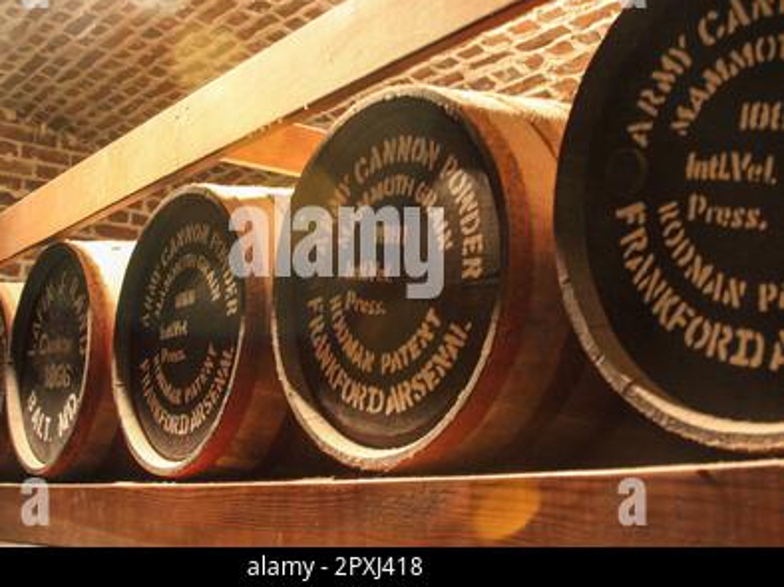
the wooden barrel located at (462, 331) width estimate	0.39 m
the stenciled black label located at (375, 309) measured length	0.38 m
depth to the stenciled black label located at (375, 309)	1.67 m
the wooden barrel located at (462, 331) observed depth	1.55 m
